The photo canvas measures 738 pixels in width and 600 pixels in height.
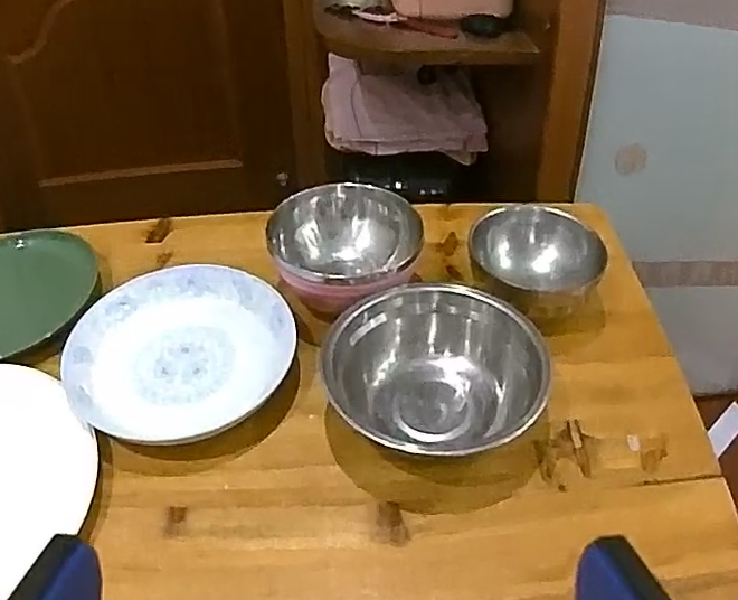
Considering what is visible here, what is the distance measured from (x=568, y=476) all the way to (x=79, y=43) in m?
1.421

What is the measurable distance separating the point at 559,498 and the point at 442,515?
0.261ft

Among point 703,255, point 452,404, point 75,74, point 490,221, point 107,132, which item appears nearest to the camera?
point 452,404

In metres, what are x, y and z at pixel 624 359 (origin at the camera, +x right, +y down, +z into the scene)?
(0.203, 0.045, 0.515)

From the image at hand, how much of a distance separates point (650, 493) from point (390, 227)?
0.283 metres

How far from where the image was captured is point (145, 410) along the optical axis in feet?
1.552

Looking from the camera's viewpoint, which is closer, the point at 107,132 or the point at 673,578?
the point at 673,578

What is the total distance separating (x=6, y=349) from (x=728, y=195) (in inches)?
40.68

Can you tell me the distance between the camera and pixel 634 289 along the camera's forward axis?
577mm

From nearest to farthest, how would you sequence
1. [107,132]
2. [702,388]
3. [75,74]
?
[702,388]
[75,74]
[107,132]

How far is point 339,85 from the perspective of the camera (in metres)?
1.267

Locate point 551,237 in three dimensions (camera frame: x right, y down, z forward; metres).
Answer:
(0.151, -0.053, 0.553)

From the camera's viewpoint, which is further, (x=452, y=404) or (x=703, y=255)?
(x=703, y=255)

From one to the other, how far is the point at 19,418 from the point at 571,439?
408 millimetres

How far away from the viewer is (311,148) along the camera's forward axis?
5.284ft

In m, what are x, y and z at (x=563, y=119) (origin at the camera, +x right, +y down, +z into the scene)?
(0.262, -0.246, 0.879)

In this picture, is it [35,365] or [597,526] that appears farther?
[35,365]

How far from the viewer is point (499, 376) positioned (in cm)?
47.8

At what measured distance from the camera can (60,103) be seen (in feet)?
4.854

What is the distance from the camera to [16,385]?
47.9 cm

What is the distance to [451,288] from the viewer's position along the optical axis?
500mm

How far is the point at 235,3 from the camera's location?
1372mm

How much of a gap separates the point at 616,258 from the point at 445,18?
1.703 feet
